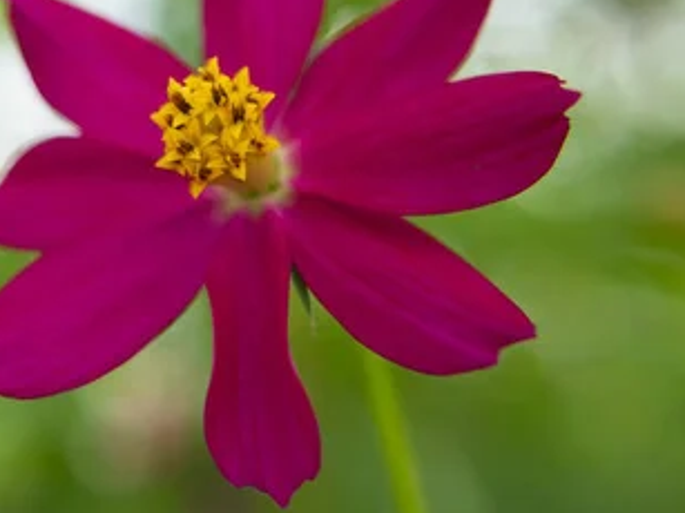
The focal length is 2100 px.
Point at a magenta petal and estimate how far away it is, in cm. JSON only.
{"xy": [257, 366], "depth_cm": 17.8}
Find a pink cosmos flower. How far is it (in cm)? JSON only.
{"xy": [262, 181], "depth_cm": 19.6}
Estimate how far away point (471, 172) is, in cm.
17.6
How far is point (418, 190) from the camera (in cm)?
18.0
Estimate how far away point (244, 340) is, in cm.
18.0
